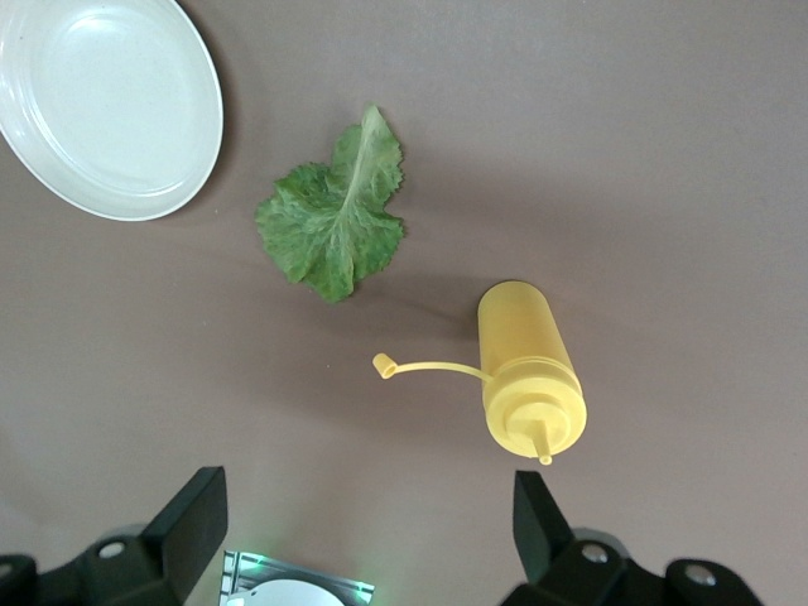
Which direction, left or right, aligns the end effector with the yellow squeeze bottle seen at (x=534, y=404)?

right

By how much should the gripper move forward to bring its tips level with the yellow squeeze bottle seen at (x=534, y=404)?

approximately 95mm

